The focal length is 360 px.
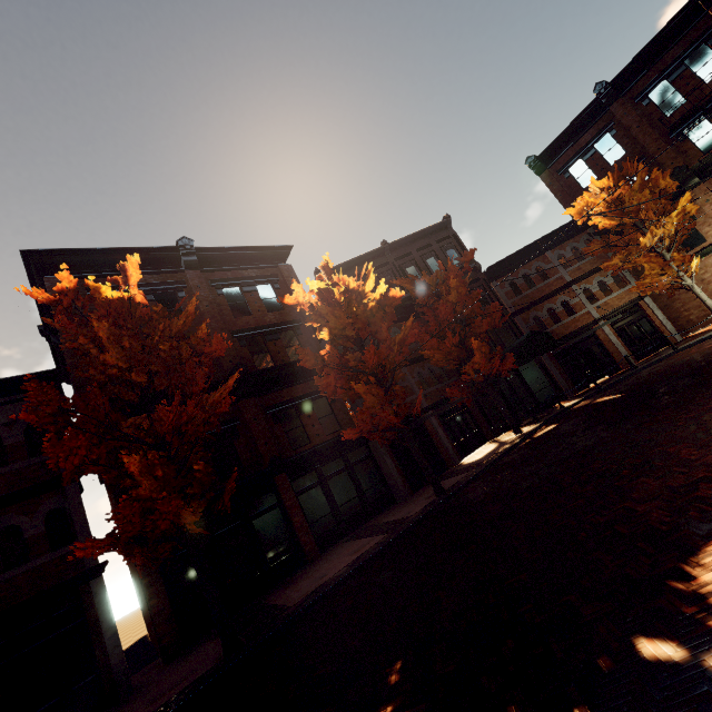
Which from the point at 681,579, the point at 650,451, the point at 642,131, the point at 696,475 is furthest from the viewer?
the point at 642,131

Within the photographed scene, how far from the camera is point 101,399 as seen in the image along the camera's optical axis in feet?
29.5

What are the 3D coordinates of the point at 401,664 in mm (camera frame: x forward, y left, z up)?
(4969, -629, -4309)

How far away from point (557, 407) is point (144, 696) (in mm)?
20825

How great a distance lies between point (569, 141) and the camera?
23.9 metres

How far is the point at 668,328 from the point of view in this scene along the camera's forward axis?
70.1 feet

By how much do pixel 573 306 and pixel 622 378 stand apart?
19.2 ft

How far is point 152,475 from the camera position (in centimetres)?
856

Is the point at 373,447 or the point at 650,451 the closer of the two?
the point at 650,451

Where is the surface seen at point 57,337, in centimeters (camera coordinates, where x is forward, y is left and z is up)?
(1752, 1470, 90)

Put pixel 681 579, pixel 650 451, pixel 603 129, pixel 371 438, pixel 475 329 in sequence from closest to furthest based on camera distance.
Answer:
pixel 681 579 → pixel 650 451 → pixel 371 438 → pixel 475 329 → pixel 603 129

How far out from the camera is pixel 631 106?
21188 mm

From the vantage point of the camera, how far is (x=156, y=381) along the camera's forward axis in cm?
957

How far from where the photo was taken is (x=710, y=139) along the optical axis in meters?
19.2

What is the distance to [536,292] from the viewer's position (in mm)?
23375

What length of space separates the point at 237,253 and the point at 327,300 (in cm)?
774

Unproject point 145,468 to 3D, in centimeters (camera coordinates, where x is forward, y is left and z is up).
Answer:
(848, 502, -269)

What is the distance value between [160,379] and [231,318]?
8.06 metres

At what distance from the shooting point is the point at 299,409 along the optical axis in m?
16.6

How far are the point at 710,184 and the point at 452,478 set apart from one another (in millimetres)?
21529

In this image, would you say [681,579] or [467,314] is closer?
[681,579]

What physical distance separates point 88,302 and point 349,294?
7940mm

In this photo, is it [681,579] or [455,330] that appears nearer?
[681,579]
